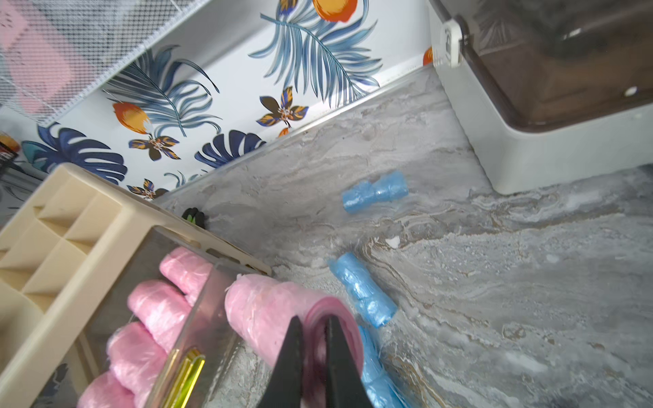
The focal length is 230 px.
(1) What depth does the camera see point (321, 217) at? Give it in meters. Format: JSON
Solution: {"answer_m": 0.429}
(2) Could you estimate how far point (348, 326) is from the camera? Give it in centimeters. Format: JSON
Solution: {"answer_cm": 9.1}
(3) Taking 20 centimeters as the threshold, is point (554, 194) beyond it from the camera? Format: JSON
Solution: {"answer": true}
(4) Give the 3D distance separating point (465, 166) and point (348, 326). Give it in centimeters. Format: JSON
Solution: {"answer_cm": 36.2}
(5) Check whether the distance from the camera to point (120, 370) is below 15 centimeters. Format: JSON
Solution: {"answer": false}
